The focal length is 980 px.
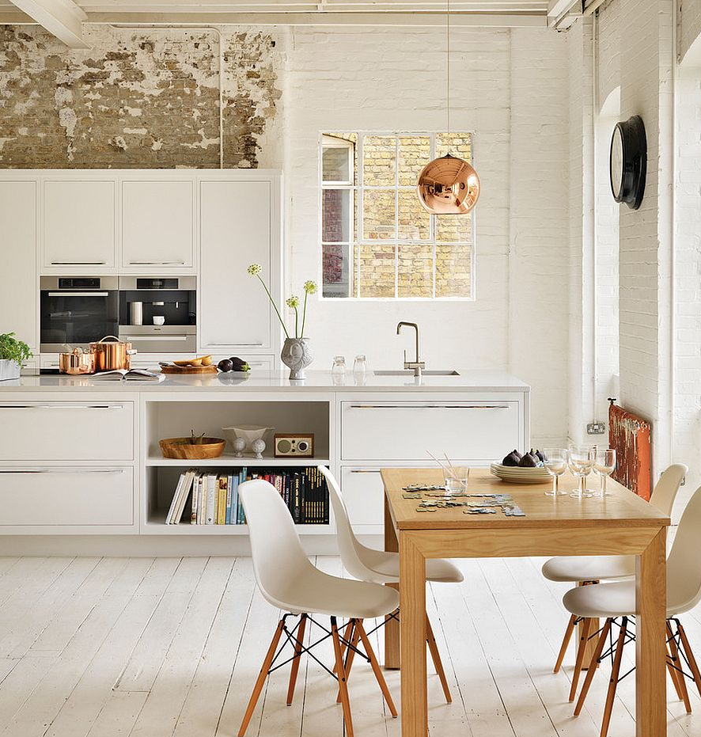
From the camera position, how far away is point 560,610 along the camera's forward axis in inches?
179

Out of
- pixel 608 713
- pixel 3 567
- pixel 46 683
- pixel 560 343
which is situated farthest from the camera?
pixel 560 343

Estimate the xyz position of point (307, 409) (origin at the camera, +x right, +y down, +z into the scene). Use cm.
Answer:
(-26, 25, 583)

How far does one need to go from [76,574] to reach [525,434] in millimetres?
2532

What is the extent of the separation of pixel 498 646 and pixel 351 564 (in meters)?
0.92

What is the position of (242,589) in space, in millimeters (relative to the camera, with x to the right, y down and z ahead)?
(-539, 1102, 4860)

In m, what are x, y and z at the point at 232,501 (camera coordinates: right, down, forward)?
(-0.65, 0.73, 5.36)

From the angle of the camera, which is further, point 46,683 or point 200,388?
point 200,388

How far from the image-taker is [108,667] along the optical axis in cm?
383

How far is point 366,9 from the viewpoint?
307 inches

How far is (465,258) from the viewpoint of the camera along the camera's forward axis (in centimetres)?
878

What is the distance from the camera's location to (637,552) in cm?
298

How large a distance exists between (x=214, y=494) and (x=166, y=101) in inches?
173

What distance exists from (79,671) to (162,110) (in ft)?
19.1

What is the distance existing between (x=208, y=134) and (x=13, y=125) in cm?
168

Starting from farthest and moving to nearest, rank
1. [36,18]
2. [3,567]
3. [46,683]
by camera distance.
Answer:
[36,18]
[3,567]
[46,683]

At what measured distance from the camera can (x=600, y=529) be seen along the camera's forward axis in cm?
298

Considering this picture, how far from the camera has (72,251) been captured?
787 centimetres

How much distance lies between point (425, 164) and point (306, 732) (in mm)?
6465

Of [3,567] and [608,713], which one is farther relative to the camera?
[3,567]

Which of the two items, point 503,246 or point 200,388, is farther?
point 503,246

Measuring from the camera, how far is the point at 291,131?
8574 millimetres

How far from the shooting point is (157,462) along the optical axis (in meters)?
5.36
